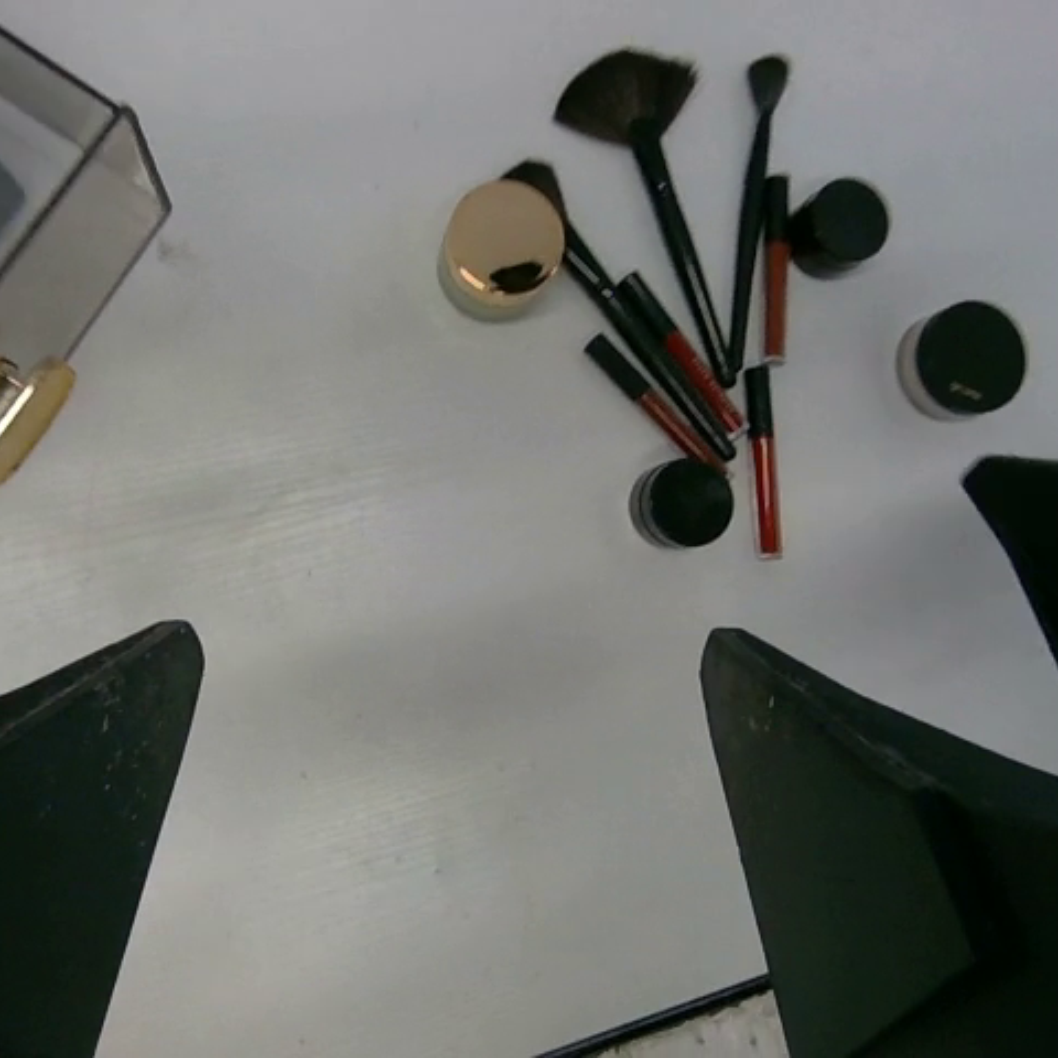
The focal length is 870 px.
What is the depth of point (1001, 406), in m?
0.463
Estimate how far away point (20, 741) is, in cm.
9.3
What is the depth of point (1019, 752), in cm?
48.8
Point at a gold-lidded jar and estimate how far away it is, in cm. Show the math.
Pixel: (503, 243)
Edges: (460, 307), (536, 193)
Apparent span = sqrt((536 - 460)^2 + (307 - 193)^2) = 137 px
Actual span: about 6.3 cm
Depth = focal length * actual span / apparent span = 870 * 6.3 / 137 = 40.0 cm
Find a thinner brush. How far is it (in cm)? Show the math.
Pixel: (538, 175)
Edges: (521, 164), (729, 460)
Apparent span = sqrt((729 - 521)^2 + (460 - 164)^2) = 362 px
Actual span: about 18.9 cm
Depth = focal length * actual span / apparent span = 870 * 18.9 / 362 = 45.4 cm
